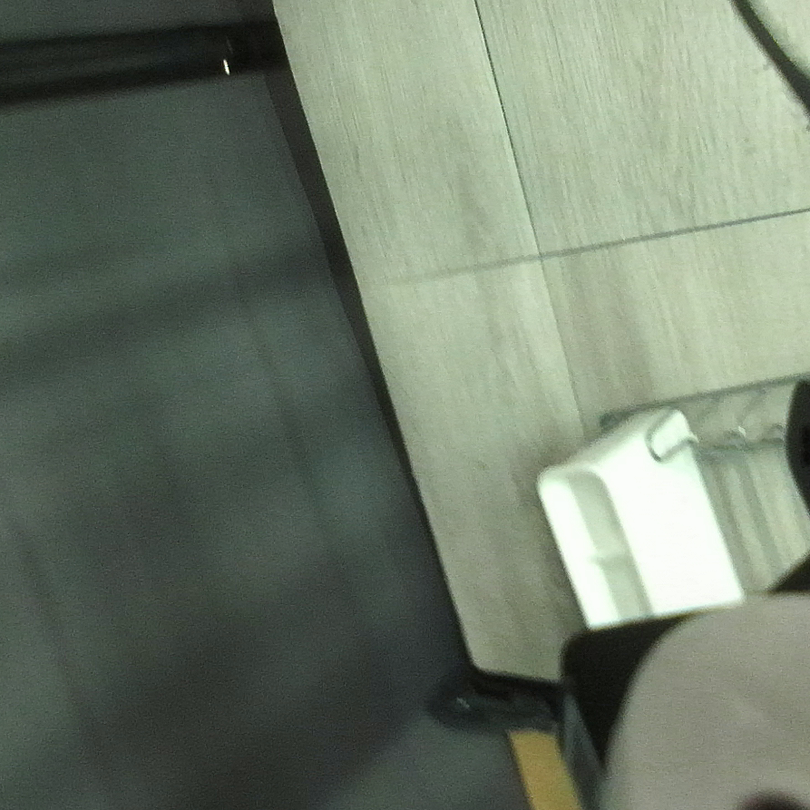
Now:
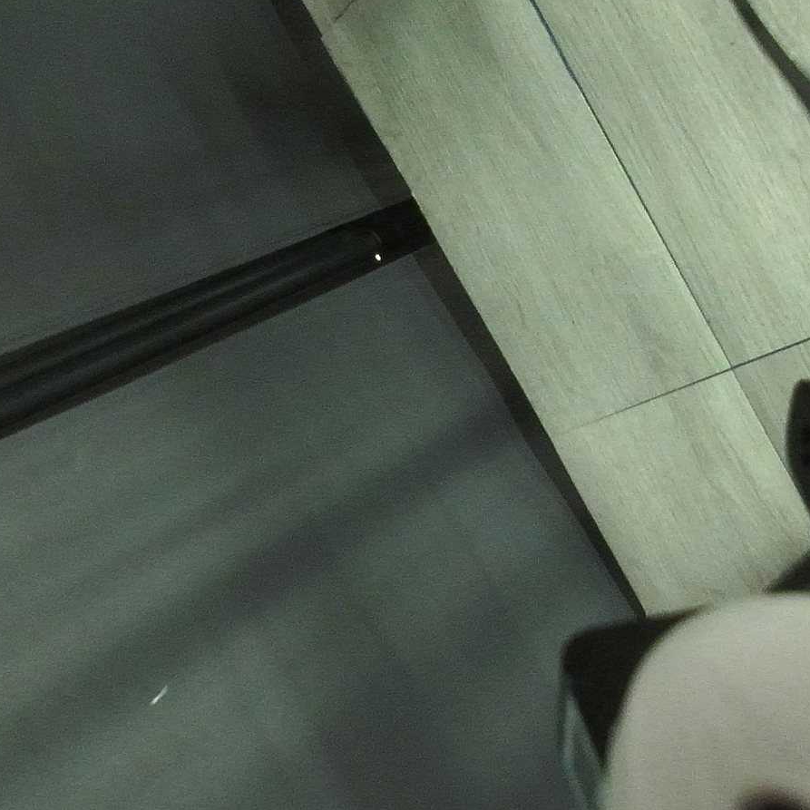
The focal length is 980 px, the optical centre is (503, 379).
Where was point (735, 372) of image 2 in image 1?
[541, 260]
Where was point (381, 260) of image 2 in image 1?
[229, 71]
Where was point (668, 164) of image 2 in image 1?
[526, 44]
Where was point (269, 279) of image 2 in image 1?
[105, 58]
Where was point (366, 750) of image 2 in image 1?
[114, 540]
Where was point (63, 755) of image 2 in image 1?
out of view
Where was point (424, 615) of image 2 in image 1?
[199, 427]
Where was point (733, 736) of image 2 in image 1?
on the gripper
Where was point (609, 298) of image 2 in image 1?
[443, 162]
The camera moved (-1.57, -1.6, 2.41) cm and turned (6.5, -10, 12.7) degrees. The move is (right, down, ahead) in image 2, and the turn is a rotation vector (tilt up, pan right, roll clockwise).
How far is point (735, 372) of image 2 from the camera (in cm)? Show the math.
In image 1: (541, 260)
Lens distortion: small
With the camera's turn undone = (541, 260) rotated by (-6.5, 10, -12.7) degrees = (698, 345)
Disparity in x = 698 - 735 = -37 px
Pixels from centre = 698 - 503 = 195 px
Depth = (focal length × move right - pixels from centre × move ahead) / disparity = (980 × (-1.57) - 195 × 2.41) / (-37) = (-1538.6 - 469.95) / (-37) = -2008.55 / (-37) = 54.3 cm
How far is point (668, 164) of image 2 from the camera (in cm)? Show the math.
In image 1: (526, 44)
Lens distortion: small
With the camera's turn undone = (526, 44) rotated by (-6.5, 10, -12.7) degrees = (633, 144)
Disparity in x = 633 - 668 = -35 px
Pixels from centre = 633 - 503 = 130 px
Depth = (focal length × move right - pixels from centre × move ahead) / disparity = (980 × (-1.57) - 130 × 2.41) / (-35) = (-1538.6 - 313.3) / (-35) = -1851.9 / (-35) = 52.9 cm
